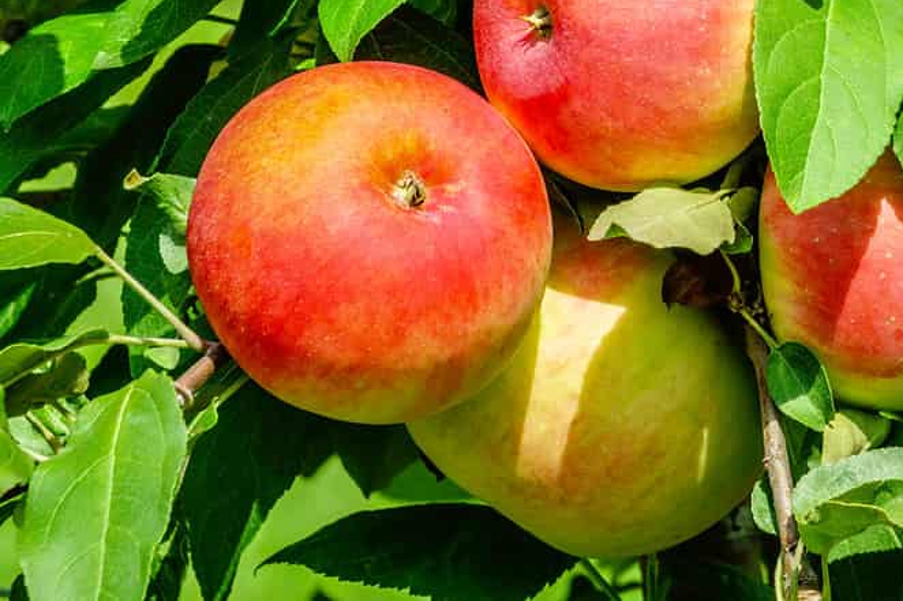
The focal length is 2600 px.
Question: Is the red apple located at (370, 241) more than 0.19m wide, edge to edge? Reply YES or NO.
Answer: NO.

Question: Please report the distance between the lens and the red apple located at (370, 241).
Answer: 55.3cm.

